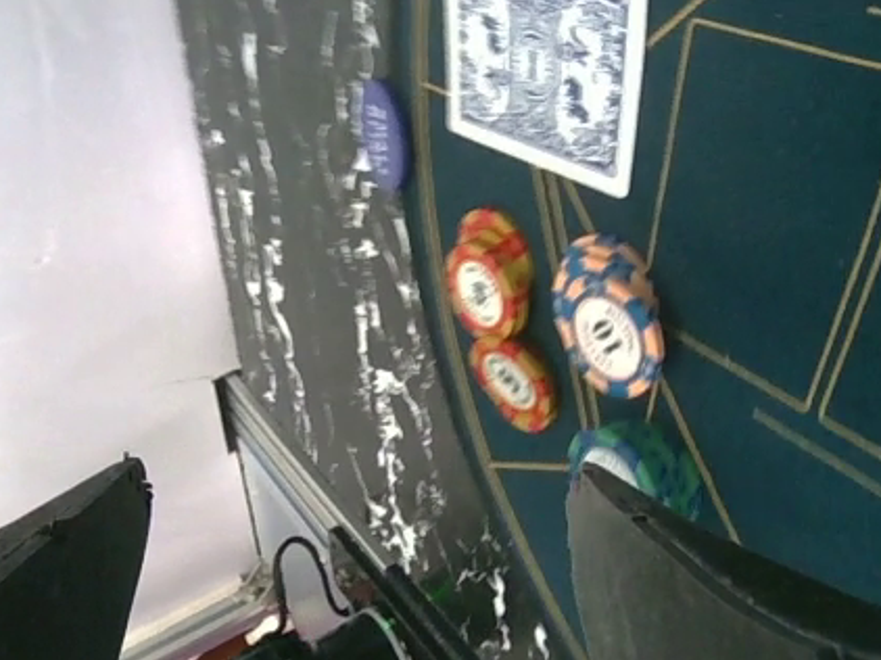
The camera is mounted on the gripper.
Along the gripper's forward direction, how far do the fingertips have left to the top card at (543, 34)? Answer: Looks like 16.0 centimetres.
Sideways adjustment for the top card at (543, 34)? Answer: 5.7 centimetres right, more or less.
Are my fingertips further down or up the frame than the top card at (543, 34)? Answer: The fingertips are further down in the frame.
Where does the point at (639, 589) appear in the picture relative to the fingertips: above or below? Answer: In the picture, the point at (639, 589) is below the fingertips.
